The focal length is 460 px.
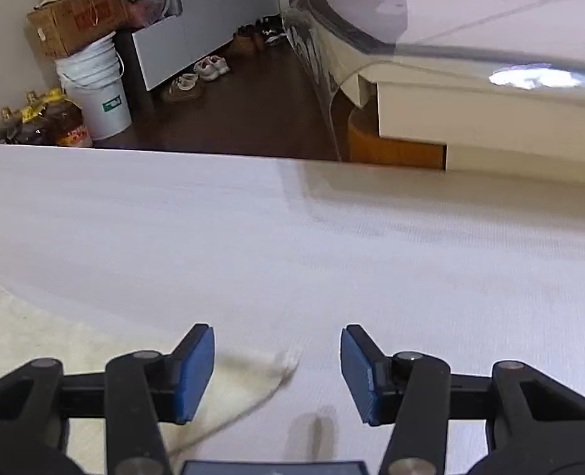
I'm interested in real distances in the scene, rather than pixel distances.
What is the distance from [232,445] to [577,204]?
25.2 cm

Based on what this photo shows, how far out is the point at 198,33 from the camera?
7.830 ft

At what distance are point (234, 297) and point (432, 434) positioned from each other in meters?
0.185

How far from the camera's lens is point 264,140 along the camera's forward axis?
1.801 metres

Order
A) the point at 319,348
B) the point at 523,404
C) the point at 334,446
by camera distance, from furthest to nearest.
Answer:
the point at 319,348, the point at 334,446, the point at 523,404

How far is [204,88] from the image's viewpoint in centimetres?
235.6

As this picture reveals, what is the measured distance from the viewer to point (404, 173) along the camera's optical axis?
12.47 inches

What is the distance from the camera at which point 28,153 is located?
0.451 metres

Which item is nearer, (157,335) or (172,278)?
(157,335)

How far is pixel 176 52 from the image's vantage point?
7.433 feet

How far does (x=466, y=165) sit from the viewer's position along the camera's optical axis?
0.310 m

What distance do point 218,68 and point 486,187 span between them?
7.851 feet

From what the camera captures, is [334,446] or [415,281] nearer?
[334,446]

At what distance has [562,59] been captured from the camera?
231 mm

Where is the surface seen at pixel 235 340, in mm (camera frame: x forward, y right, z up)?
(218, -27, -50)

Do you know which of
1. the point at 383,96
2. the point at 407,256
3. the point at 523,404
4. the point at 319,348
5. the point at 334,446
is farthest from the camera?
the point at 383,96

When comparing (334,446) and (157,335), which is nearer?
(334,446)

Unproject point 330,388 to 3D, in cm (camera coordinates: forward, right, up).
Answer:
(19.1, 1.7, -6.4)

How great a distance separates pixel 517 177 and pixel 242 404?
0.779ft

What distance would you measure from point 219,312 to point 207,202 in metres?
0.108

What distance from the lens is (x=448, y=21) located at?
30.5 cm

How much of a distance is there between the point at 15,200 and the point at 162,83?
7.012ft

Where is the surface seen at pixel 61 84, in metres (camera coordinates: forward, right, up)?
(1.839, -1.048, 0.695)
